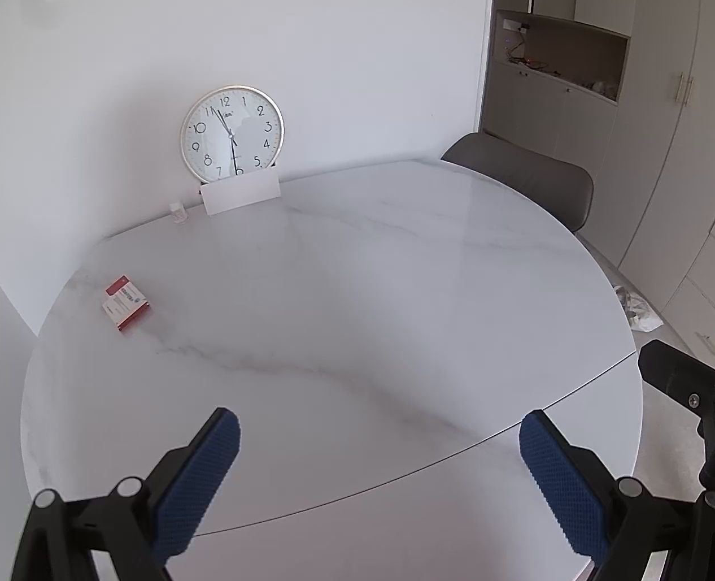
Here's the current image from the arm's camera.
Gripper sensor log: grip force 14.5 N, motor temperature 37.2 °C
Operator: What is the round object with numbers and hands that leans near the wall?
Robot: A clock
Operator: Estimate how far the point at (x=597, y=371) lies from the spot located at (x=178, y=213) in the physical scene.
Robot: 885mm
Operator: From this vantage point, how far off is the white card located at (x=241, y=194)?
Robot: 696mm
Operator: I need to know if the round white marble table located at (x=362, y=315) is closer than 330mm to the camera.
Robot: no
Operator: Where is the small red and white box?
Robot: It is on the left side of the white table.
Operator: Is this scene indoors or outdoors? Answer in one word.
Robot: Indoors
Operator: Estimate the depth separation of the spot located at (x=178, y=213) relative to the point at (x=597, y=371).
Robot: 305mm
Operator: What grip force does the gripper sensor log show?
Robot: The grip force is 14.5 N.
